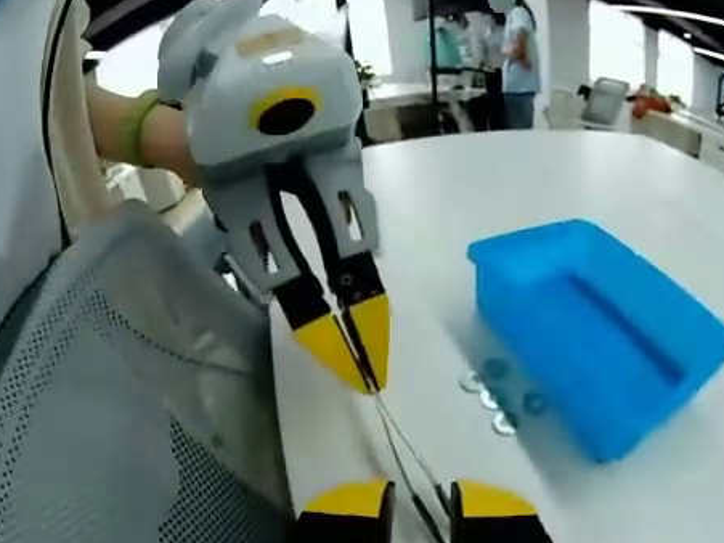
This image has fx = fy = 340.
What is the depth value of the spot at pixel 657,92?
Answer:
183.0 cm
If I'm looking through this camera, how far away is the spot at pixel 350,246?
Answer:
16.3 cm
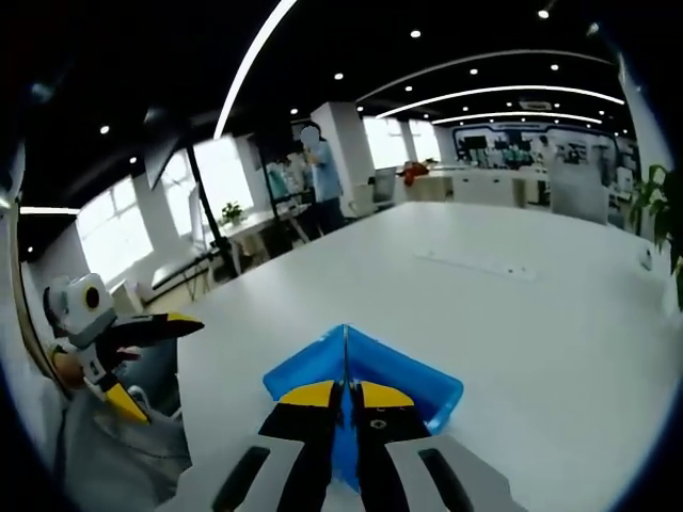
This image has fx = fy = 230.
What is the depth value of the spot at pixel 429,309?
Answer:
34.0 cm
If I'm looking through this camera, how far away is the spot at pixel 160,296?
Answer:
334.7 cm
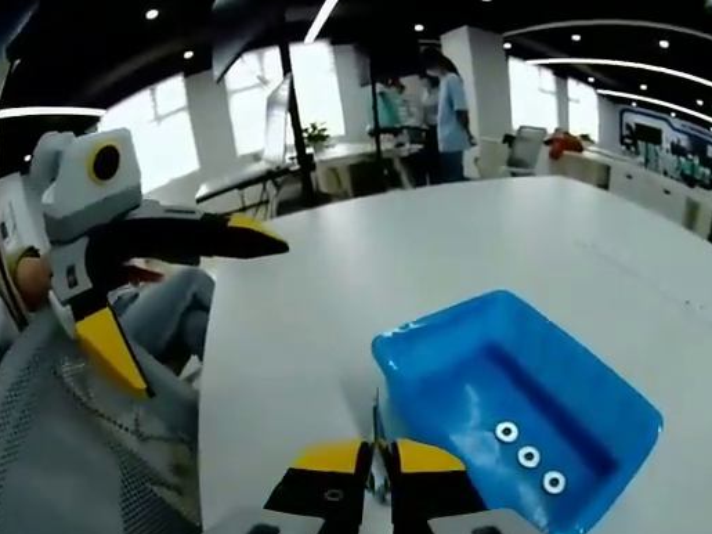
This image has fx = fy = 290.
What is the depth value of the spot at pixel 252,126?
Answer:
365.5 cm
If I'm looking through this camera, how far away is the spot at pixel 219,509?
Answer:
12.8 cm
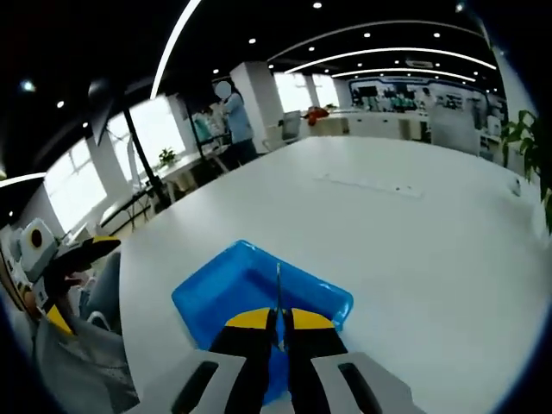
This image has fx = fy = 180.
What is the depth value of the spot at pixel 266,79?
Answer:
316.5 cm
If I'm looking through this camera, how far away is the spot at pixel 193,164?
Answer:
184.8 cm
